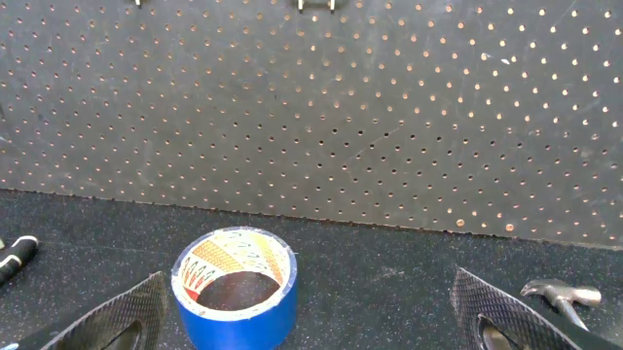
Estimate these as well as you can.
**To set a cup at the far left of the pair in the image, next to which object should it go, the hammer at pixel (560,293) or the blue tape roll at pixel (236,286)?**
The blue tape roll.

**In the camera view, is neither 'the gripper is left of the blue tape roll at pixel (236,286)' nor 'the blue tape roll at pixel (236,286) is right of the gripper' false?**
No.

